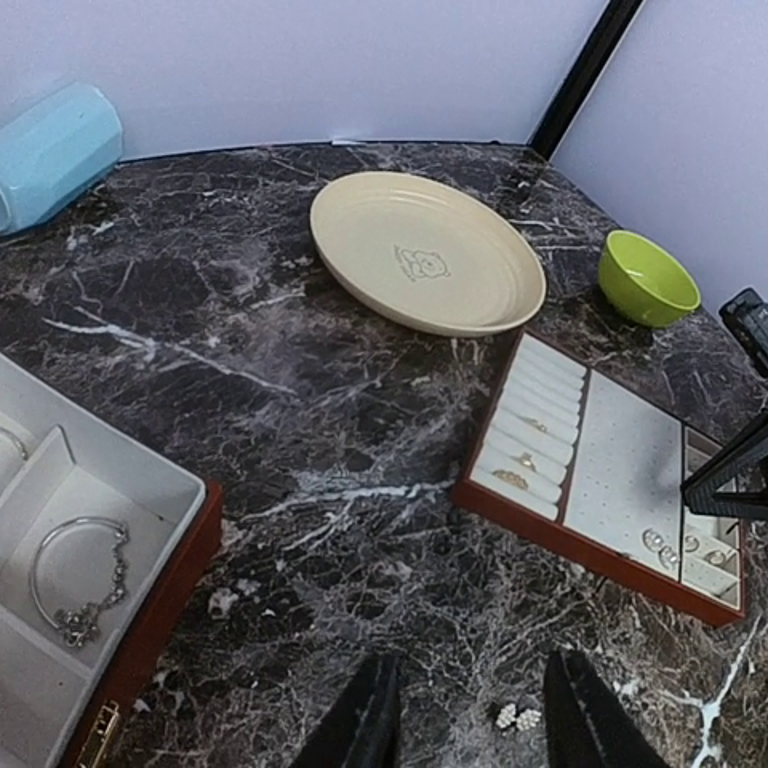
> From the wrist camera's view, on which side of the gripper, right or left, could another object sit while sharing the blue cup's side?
left
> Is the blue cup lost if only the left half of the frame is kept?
no
